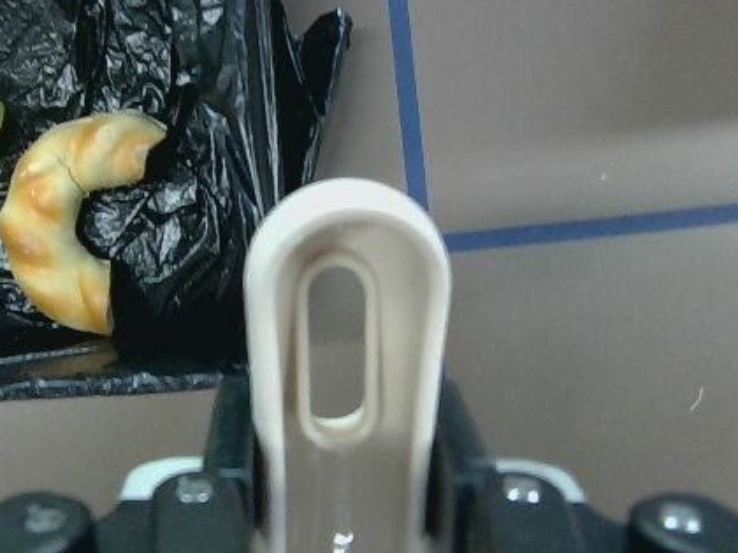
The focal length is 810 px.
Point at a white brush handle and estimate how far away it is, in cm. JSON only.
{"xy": [340, 543], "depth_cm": 15.5}
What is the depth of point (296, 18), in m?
0.41
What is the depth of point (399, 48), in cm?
40.6
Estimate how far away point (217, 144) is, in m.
0.39
